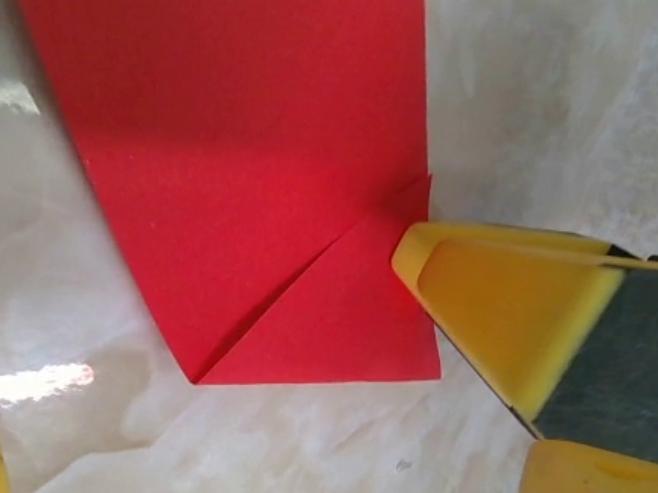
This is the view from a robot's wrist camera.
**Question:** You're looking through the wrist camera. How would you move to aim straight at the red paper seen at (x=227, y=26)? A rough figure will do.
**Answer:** The offset is 1 centimeter left and 6 centimeters up.

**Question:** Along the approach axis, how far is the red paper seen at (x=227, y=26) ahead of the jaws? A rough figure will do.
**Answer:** Close to 5 centimeters.

